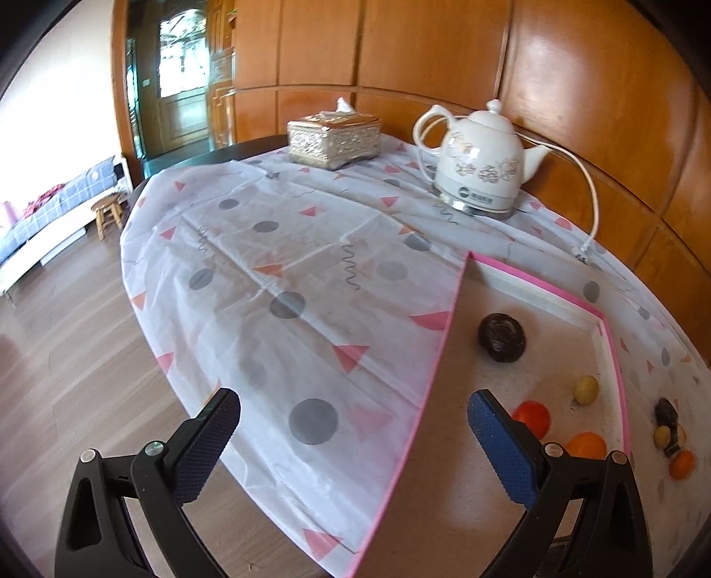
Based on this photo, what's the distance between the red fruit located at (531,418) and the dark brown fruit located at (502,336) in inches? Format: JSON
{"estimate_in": 2.6}
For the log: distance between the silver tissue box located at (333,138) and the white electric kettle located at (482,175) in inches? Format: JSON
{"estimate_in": 10.2}
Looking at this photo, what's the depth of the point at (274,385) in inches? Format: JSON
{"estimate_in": 6.7}
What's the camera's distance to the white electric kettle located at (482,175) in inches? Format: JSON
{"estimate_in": 13.0}
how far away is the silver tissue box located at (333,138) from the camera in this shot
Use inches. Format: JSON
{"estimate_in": 16.2}
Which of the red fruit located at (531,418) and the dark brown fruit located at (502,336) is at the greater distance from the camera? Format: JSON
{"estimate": "dark brown fruit"}
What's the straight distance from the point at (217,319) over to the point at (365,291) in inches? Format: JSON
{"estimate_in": 5.1}
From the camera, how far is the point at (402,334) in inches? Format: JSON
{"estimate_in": 8.2}
